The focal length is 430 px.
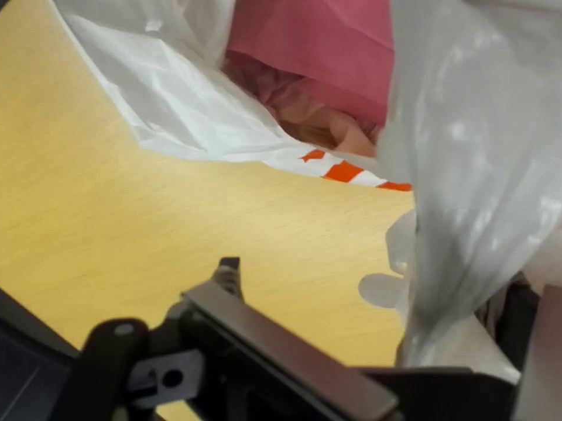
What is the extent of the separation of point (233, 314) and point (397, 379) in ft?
0.13

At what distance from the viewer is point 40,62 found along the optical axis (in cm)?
45.1

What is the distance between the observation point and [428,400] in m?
0.09

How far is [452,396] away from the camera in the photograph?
0.286 feet

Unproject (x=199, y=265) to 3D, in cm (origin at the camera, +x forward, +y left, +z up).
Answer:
(61.1, 11.6, -7.9)

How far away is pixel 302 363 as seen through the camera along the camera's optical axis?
8.6 centimetres

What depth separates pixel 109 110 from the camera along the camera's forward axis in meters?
0.47

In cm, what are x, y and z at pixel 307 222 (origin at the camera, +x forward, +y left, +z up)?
(51.9, -3.1, -1.5)

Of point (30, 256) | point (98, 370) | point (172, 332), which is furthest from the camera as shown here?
point (30, 256)

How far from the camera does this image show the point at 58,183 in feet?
1.83

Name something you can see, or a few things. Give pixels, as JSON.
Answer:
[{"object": "clothing", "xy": [315, 35]}]

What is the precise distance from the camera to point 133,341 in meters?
0.10

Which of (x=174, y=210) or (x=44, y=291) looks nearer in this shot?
(x=174, y=210)

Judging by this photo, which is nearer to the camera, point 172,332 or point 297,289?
point 172,332

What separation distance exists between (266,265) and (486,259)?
0.47 metres

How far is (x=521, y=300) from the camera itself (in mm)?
132

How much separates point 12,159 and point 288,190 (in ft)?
1.18

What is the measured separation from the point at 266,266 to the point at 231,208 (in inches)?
4.13
